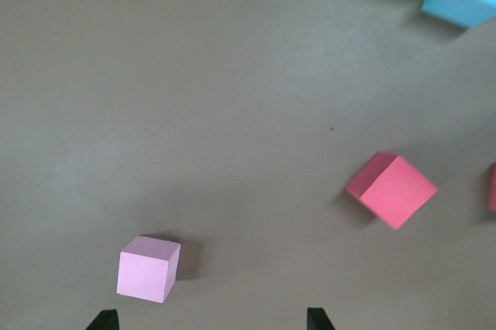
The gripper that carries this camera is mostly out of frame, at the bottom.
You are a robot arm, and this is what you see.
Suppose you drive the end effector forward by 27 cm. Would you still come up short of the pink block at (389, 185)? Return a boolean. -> False
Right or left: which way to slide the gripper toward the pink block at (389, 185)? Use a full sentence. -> In the photo, the pink block at (389, 185) is found to the right of the gripper.
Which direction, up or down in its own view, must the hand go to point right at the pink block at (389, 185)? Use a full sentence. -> Going by the hand-eye camera, the hand must shift toward the pink block at (389, 185) up.
